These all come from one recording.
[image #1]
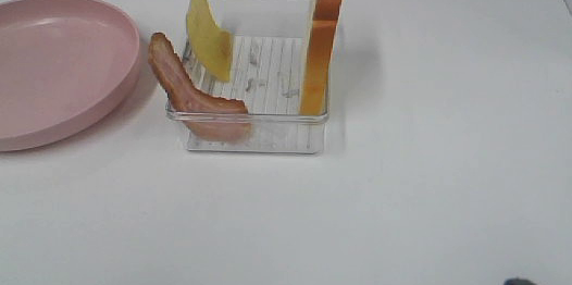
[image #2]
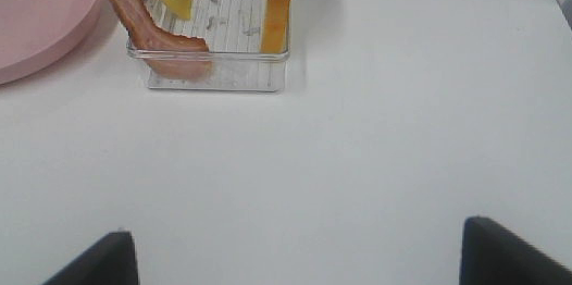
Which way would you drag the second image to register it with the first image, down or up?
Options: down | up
down
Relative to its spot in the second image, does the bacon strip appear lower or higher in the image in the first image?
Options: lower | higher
lower
